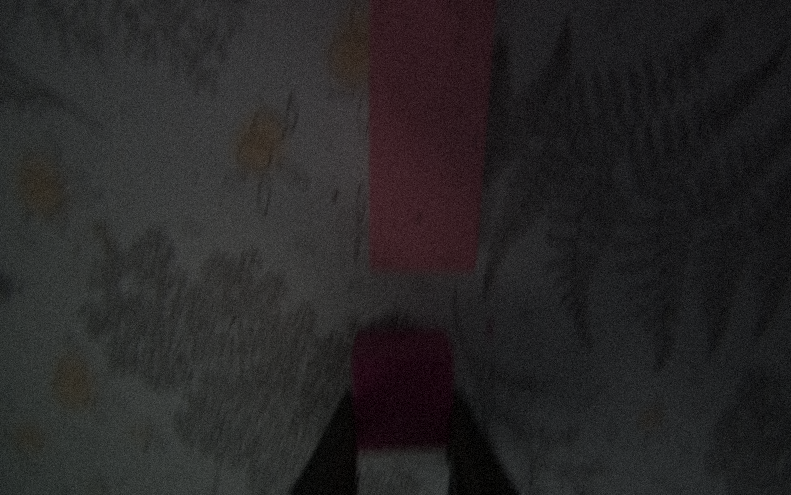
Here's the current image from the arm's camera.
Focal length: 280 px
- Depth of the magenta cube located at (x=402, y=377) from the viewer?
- about 7.9 centimetres
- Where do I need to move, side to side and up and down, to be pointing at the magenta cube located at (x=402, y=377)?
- right 0.0 centimetres, then up 2.2 centimetres
